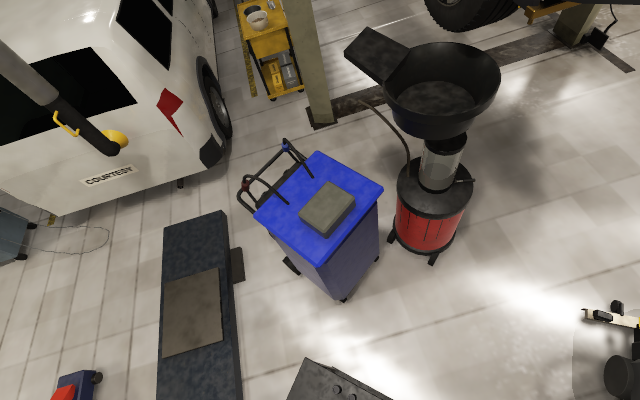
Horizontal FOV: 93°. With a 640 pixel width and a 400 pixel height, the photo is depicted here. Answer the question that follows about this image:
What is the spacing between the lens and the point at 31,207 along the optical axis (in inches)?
135.05

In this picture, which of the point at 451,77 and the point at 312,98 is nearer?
the point at 451,77

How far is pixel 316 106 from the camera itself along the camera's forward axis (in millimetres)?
3078

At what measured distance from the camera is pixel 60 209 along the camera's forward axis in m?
2.734

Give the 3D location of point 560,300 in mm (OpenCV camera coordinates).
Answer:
(1608, 672, 2035)

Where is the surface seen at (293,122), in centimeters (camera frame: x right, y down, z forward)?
(-29.3, -85.8, 336.8)

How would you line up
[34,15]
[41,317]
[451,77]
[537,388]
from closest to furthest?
1. [451,77]
2. [537,388]
3. [34,15]
4. [41,317]

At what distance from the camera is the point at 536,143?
2680 mm

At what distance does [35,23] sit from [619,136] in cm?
447.2

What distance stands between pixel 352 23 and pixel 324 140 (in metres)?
2.088

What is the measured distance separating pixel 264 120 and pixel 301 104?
46.2 centimetres

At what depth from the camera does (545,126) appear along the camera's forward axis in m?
2.753

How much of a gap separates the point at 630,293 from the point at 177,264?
10.646 ft

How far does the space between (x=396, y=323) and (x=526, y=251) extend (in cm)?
109.7

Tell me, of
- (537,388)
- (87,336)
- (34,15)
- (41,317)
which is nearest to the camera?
(537,388)

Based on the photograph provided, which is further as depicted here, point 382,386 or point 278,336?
point 278,336

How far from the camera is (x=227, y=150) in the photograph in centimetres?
333.1

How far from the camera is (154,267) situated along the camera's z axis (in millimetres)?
2737

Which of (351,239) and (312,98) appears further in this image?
(312,98)

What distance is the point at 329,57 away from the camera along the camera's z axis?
3853 mm

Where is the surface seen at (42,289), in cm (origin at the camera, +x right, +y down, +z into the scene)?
(-258.4, 83.3, 283.4)

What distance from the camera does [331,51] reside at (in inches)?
153.94

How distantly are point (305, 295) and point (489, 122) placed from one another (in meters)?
2.327
